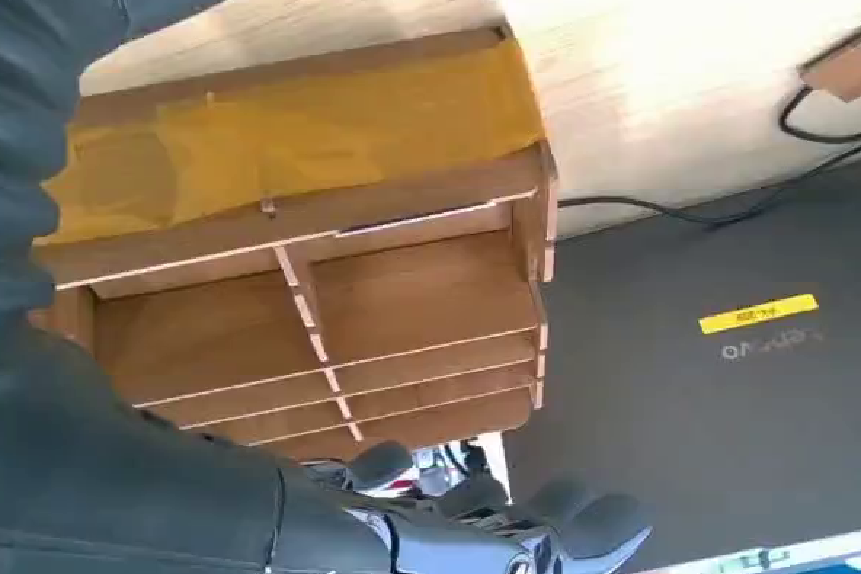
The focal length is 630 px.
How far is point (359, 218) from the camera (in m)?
0.237
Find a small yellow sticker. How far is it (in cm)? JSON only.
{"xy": [800, 302], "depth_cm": 42.3}
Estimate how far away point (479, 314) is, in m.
0.300
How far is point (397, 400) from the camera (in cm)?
34.5
